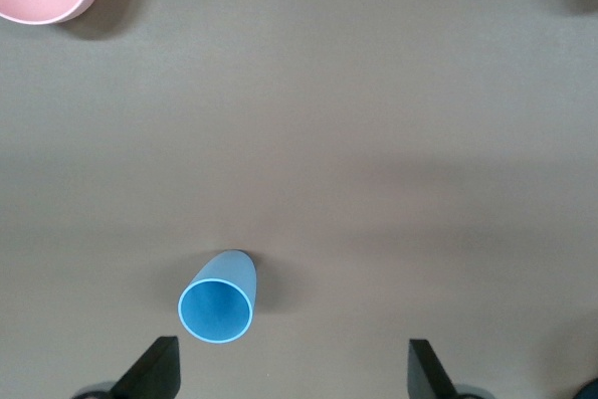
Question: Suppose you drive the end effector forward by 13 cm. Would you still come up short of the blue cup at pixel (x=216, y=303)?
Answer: Yes.

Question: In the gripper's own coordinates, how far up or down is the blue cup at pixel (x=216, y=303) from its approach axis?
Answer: Down 9.5 cm.

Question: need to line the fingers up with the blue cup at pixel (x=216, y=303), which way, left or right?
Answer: Left.

